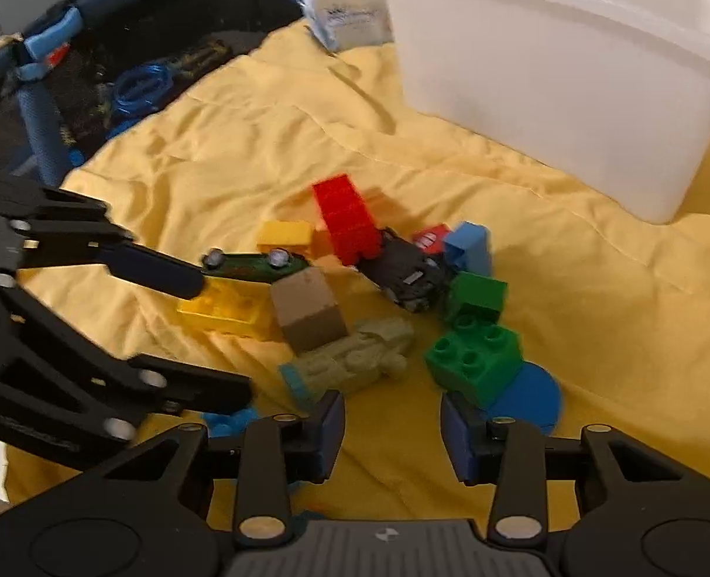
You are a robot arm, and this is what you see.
**Question:** From the camera, how far is the blue disc near 527,397 (millimetres)?
**Answer:** Approximately 177 mm.

**Question:** Where along the depth axis is the green brick near 474,359, counting from the camera (millimetres)?
**Answer:** Approximately 175 mm.

**Question:** Quick one: the point at 563,36 nearer the lens than the point at 60,162? (Y/N)
**Answer:** Y.

